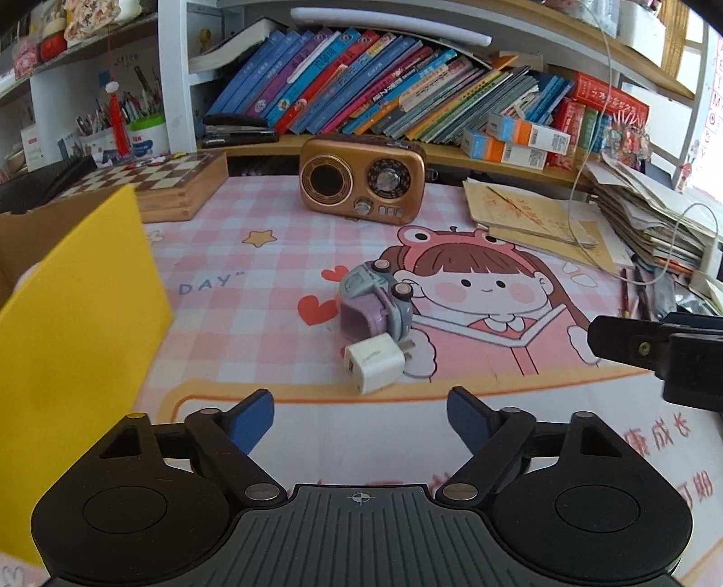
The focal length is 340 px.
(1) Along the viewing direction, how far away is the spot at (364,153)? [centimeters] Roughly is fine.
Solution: about 32 cm
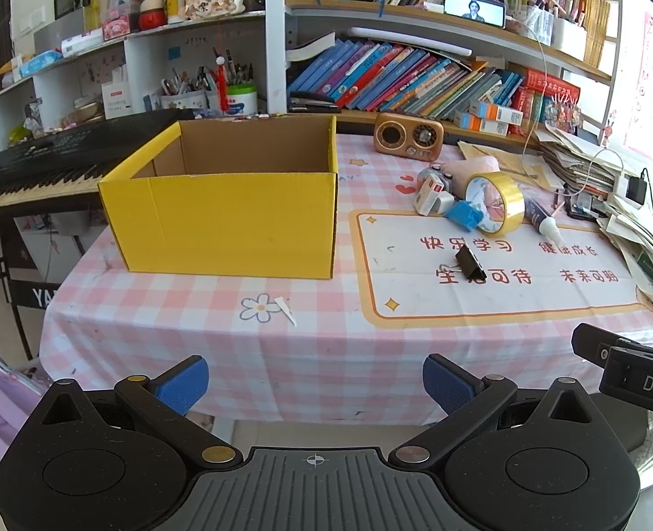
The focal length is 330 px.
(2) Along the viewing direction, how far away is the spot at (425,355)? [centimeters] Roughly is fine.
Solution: about 30 cm
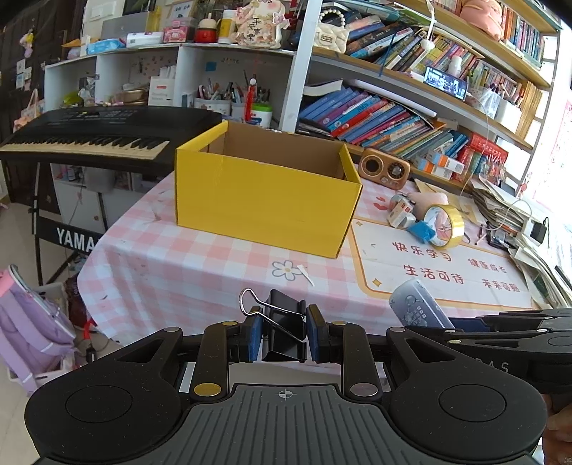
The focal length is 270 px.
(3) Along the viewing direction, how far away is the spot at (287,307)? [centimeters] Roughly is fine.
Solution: about 15 cm
